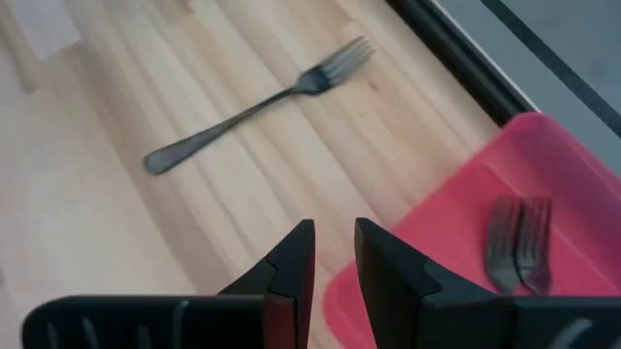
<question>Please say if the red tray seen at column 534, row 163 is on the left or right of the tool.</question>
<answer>The red tray seen at column 534, row 163? right.</answer>
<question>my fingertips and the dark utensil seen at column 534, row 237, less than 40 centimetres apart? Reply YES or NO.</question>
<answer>YES.</answer>
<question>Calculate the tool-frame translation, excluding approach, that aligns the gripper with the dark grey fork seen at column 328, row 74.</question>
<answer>You'd move 6 millimetres to the right and 44 millimetres up.</answer>
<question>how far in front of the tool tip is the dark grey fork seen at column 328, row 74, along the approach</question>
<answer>Looks like 189 millimetres.</answer>
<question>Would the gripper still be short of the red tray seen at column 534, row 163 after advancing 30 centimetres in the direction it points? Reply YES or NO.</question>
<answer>NO.</answer>
